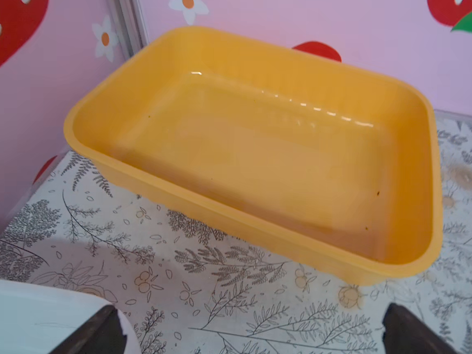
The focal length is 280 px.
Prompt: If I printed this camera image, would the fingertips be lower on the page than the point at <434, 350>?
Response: no

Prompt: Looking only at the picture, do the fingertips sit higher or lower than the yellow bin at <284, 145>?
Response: lower

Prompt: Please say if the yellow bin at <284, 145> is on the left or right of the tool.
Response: right

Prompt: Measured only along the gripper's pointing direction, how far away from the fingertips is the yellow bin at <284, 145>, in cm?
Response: roughly 25.3 cm

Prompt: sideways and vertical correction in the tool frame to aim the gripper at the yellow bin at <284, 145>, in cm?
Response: 3.3 cm right / 5.7 cm down

